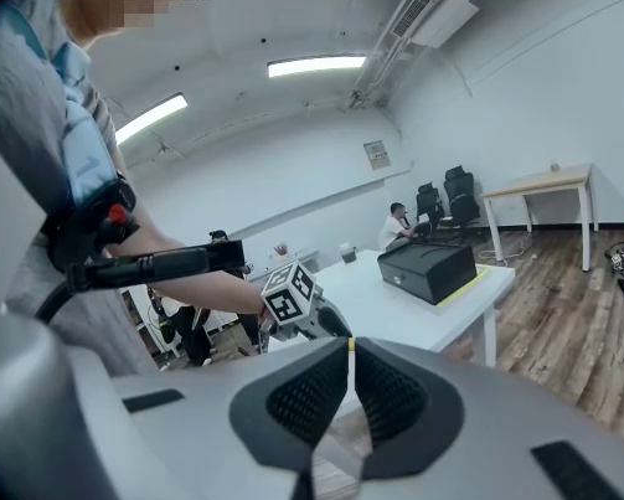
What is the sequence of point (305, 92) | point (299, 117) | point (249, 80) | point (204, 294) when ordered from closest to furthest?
point (204, 294), point (249, 80), point (305, 92), point (299, 117)

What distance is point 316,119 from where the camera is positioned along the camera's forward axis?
10.041 feet

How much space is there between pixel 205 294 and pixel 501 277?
1.971 feet

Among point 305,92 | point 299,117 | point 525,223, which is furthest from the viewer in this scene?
point 299,117

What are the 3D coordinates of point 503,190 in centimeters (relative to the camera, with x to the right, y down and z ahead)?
(173.3, -56.0, 114.7)

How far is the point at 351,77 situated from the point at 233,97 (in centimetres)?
194.5

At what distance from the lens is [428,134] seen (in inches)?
100.01

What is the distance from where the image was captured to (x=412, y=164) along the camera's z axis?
324.7 cm

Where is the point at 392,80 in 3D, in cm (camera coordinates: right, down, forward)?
(134.9, -319.6, 255.1)

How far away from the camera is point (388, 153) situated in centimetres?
327.7

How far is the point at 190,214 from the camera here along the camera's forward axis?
293.6 cm

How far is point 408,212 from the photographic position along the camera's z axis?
11.262ft

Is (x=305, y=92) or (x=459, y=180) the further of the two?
(x=305, y=92)

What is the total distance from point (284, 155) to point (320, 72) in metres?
1.467

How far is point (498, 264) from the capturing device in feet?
4.447

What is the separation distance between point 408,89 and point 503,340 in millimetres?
3897

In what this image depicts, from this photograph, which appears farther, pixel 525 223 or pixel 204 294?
pixel 525 223

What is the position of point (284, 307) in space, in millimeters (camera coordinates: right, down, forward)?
(-47, 94, 310)

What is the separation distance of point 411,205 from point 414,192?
0.291m

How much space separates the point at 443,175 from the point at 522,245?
5.958ft

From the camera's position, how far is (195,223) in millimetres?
2966

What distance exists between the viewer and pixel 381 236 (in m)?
2.722

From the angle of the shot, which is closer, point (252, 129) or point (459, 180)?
point (459, 180)
